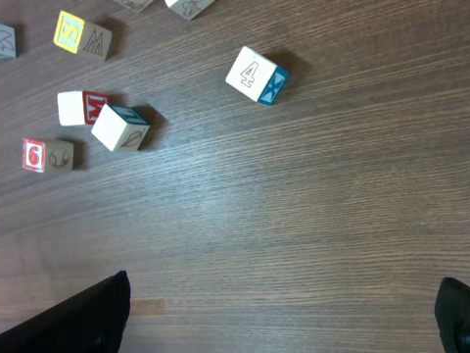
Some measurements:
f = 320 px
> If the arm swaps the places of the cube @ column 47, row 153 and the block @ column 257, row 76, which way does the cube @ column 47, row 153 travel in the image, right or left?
right
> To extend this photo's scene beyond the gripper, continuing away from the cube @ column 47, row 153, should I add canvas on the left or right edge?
right
